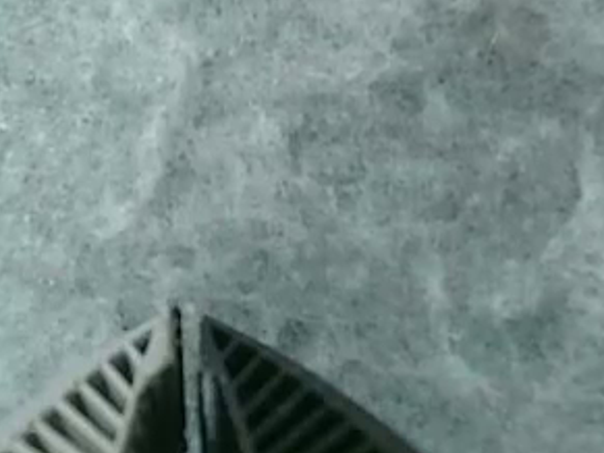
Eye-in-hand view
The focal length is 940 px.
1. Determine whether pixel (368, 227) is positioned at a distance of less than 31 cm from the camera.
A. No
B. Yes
B. Yes
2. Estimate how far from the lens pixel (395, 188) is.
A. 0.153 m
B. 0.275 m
A. 0.153 m
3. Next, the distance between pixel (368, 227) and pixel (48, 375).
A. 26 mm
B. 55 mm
B. 55 mm
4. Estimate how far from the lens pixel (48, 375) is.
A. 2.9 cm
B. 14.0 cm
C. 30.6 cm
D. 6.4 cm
B. 14.0 cm
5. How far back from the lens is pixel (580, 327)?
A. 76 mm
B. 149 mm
B. 149 mm
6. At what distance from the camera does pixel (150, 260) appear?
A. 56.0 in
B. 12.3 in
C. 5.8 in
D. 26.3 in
C. 5.8 in
